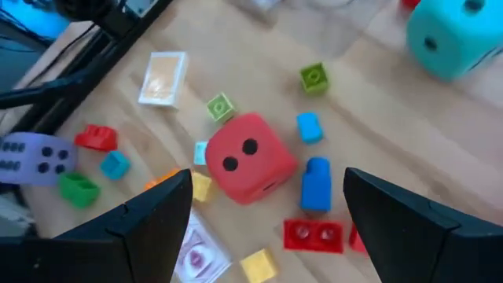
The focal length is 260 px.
If the two objects were slid sideways until they lined up along the camera's line of sight, which would be blocked from view, the green block at column 79, row 191 or the teal die at column 454, row 27?
a. the teal die b. the green block
Answer: b. the green block
Treated as a south-up map, would the small red plastic block at column 310, row 235 lie to the south of the green block at column 79, row 191?
a. no b. yes
Answer: a. no
Suppose each object is pasted where the other one was. Is the teal die at column 454, row 27 now to the left or right of the red die at column 250, row 161?
a. left b. right
Answer: a. left
From the camera's view, which side of the green block at column 79, row 191 should you push, left or right, to slide it away from the red die at column 250, row 161?
a. left b. right
Answer: b. right
Would sliding the teal die at column 454, row 27 leftward in the image start closing the horizontal gap to the small red plastic block at column 310, row 235?
a. yes b. no
Answer: a. yes
Sorting the image centre and the green block at column 79, row 191 by x ascending, which comes first, the object or the centre?
a. the centre b. the object
Answer: b. the object
